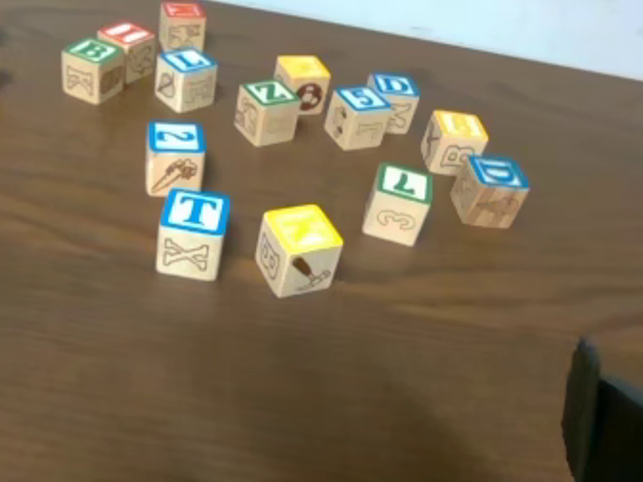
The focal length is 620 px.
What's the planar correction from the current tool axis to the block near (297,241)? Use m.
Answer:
right: 0.022 metres; down: 0.060 metres
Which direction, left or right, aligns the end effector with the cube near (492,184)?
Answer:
right
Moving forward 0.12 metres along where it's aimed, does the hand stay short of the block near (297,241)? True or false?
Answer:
true
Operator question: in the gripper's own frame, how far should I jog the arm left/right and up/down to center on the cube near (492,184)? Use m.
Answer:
right: 0.136 metres; down: 0.059 metres
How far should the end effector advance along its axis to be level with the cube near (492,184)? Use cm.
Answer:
roughly 25.1 centimetres
